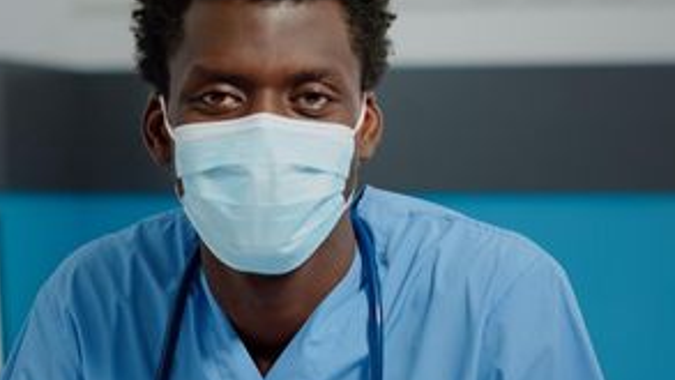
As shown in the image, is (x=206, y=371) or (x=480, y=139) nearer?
(x=206, y=371)

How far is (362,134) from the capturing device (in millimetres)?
1531

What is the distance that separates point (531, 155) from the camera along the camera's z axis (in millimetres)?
3208

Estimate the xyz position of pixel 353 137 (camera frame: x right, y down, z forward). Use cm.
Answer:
(1, -4, 150)

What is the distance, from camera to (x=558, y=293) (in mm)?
1538

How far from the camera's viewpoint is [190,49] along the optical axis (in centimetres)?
147

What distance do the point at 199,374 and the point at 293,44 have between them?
277 mm

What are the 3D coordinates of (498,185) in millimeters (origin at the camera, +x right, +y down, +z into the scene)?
(255, -7, 3214)

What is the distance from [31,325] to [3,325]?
1.61m

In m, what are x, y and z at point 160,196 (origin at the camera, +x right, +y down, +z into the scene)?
(-0.29, 0.01, 3.34)

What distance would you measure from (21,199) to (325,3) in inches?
73.7

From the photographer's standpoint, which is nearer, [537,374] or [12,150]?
[537,374]

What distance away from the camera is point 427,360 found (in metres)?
1.51

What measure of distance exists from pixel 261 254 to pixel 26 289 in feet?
6.01

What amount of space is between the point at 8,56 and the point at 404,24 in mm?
644

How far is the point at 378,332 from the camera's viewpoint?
151 cm

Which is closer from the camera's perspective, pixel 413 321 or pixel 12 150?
pixel 413 321

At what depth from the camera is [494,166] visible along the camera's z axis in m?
3.22

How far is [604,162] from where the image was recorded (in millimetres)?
3188

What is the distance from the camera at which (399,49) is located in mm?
3253

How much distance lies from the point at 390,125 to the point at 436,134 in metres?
0.07
